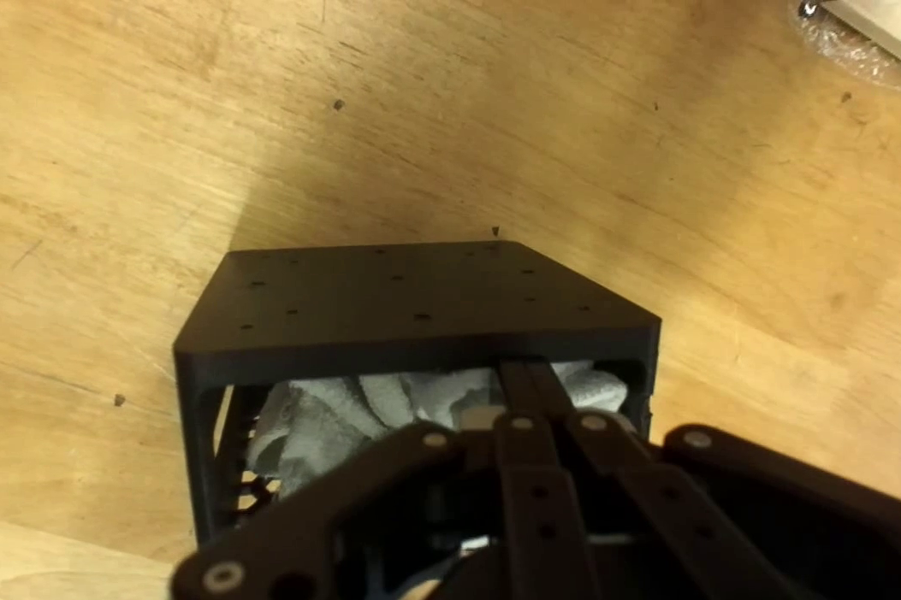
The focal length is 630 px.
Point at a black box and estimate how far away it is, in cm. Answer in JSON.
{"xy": [406, 295], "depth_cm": 20.5}
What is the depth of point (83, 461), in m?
0.30
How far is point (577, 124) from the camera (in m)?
0.29
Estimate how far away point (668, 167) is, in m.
0.31
